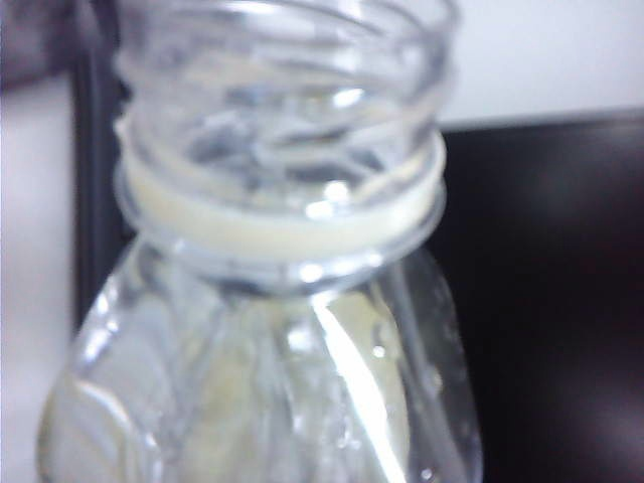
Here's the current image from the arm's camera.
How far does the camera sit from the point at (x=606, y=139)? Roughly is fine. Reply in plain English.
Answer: In camera coordinates, the point at (x=606, y=139) has a depth of 0.17 metres.
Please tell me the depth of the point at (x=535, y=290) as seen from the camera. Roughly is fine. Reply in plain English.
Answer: From where the picture was taken, the point at (x=535, y=290) is about 0.17 metres away.
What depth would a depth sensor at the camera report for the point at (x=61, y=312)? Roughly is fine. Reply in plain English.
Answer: From where the picture was taken, the point at (x=61, y=312) is about 0.19 metres away.
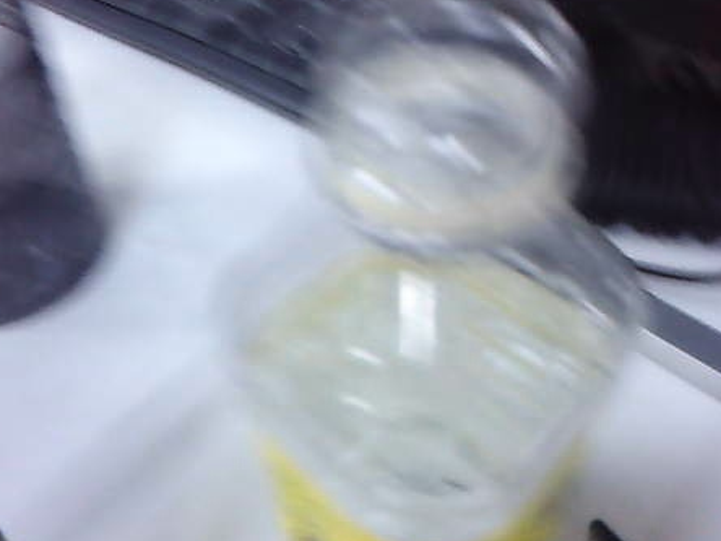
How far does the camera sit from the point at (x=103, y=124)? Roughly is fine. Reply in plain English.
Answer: In camera coordinates, the point at (x=103, y=124) has a depth of 0.36 metres.
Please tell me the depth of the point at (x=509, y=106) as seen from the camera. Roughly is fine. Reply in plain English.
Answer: From where the picture was taken, the point at (x=509, y=106) is about 0.28 metres away.
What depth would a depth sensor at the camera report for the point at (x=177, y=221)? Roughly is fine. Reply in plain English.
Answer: From where the picture was taken, the point at (x=177, y=221) is about 0.31 metres away.
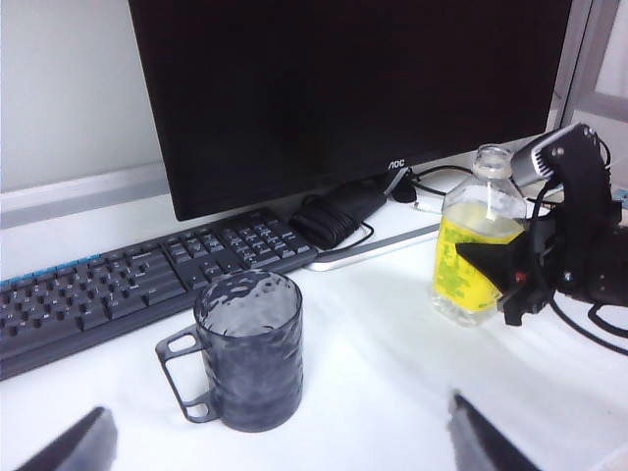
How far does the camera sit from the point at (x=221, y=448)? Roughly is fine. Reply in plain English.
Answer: In camera coordinates, the point at (x=221, y=448) has a depth of 0.32 metres.
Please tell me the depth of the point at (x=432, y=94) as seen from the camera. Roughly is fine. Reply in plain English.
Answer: From where the picture was taken, the point at (x=432, y=94) is about 0.51 metres away.
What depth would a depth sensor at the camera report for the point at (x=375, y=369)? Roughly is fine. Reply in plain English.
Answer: From where the picture was taken, the point at (x=375, y=369) is about 0.39 metres away.
